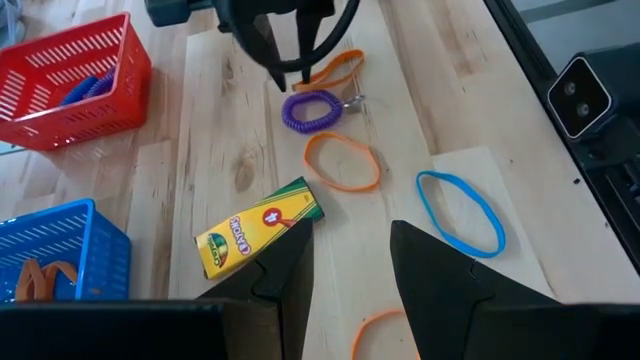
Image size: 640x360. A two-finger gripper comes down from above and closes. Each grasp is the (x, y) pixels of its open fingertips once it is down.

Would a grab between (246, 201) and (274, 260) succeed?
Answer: Yes

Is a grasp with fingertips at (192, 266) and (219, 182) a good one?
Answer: No

